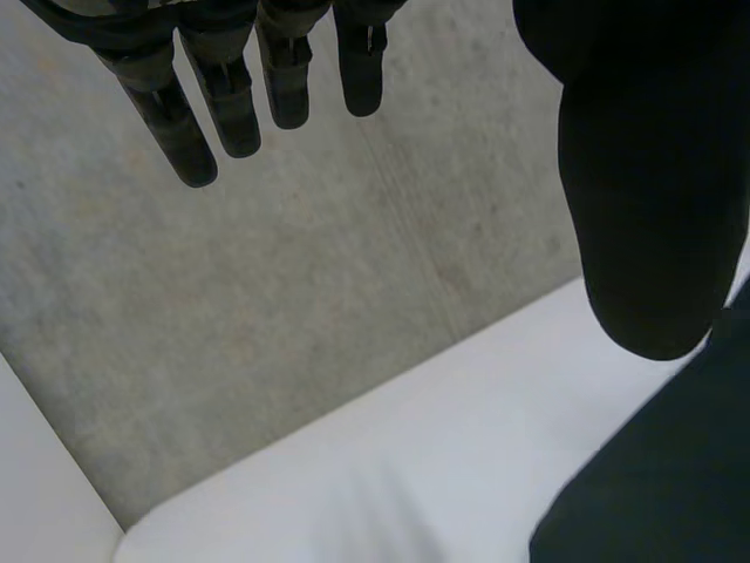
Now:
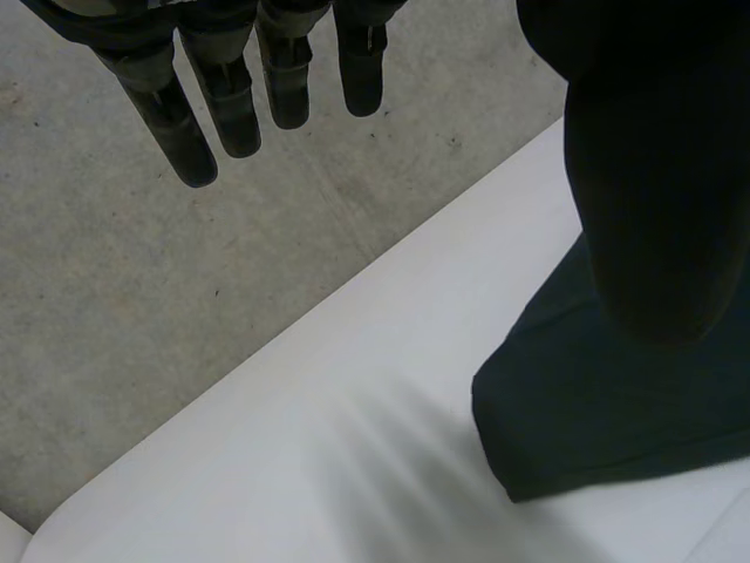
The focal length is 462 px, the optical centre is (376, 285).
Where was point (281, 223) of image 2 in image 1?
[383, 295]
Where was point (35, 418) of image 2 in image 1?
[147, 430]
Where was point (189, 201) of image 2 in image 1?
[308, 265]
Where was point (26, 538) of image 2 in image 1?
[119, 536]
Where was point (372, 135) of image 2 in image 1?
[478, 227]
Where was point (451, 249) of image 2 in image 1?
[539, 351]
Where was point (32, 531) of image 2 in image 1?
[124, 530]
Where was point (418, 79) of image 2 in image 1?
[529, 182]
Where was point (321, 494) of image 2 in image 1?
out of view
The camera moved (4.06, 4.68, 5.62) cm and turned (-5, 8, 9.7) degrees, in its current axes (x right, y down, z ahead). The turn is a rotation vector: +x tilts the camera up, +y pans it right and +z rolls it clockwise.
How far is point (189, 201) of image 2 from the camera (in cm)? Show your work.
In image 1: (308, 265)
Lens distortion: small
With the camera's turn undone = (308, 265) rotated by (5, -8, -9.7) degrees = (234, 241)
Disparity in x = 234 - 189 = 45 px
Pixels from centre = 234 - 376 = -142 px
Depth = (focal length * move right - pixels from centre * move ahead) / disparity = (462 * 4.06 - (-142) * 5.62) / 45 = (1875.72 - (-798.04)) / 45 = 2673.76 / 45 = 59.4 cm
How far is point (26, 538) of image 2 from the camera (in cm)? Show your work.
In image 1: (119, 536)
Lens distortion: small
With the camera's turn undone = (119, 536) rotated by (5, -8, -9.7) degrees = (89, 550)
Disparity in x = 89 - 26 = 63 px
Pixels from centre = 89 - 376 = -287 px
Depth = (focal length * move right - pixels from centre * move ahead) / disparity = (462 * 4.06 - (-287) * 5.62) / 63 = (1875.72 - (-1612.94)) / 63 = 3488.66 / 63 = 55.4 cm
